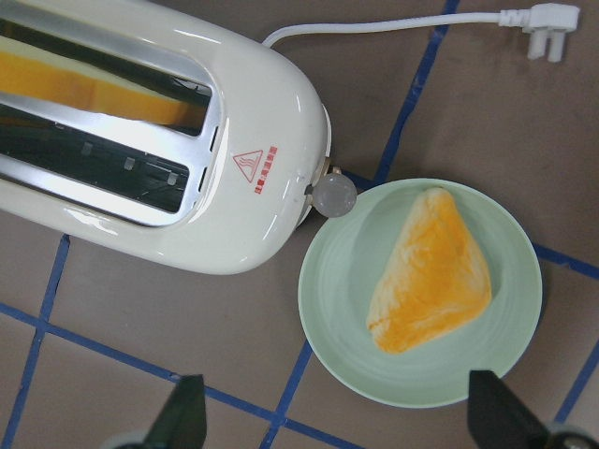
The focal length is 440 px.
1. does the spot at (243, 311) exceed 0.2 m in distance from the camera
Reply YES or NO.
YES
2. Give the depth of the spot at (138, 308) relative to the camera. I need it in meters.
0.407
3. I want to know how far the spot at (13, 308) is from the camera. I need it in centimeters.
41.8
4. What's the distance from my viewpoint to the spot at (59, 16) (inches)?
8.6
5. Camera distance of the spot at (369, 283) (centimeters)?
38.0
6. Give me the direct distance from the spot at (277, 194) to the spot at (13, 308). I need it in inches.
13.5
